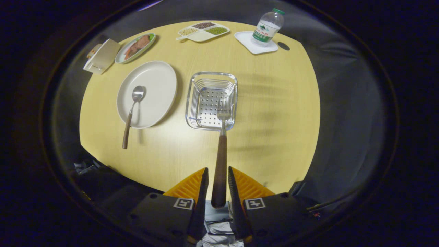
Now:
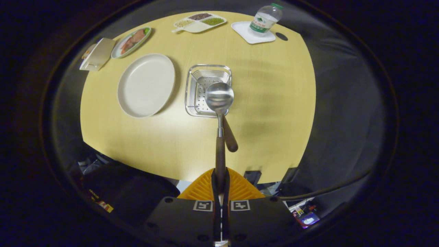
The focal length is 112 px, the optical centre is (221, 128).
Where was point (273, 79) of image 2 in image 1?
[277, 90]
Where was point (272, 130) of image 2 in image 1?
[278, 143]
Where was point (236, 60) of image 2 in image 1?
[240, 71]
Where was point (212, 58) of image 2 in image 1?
[215, 69]
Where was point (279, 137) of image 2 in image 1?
[285, 151]
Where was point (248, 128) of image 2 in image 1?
[253, 143]
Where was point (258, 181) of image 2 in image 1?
hidden
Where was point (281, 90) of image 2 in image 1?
[286, 101]
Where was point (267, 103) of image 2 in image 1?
[272, 115]
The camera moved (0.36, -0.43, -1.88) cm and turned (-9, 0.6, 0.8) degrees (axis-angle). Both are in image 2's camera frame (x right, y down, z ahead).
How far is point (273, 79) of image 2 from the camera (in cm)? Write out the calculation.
In image 1: (277, 90)
Lens distortion: too large to triangulate
Estimated depth ≈ 27.5 cm
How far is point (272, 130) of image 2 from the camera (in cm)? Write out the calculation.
In image 1: (278, 143)
Lens distortion: too large to triangulate
Estimated depth ≈ 30.9 cm
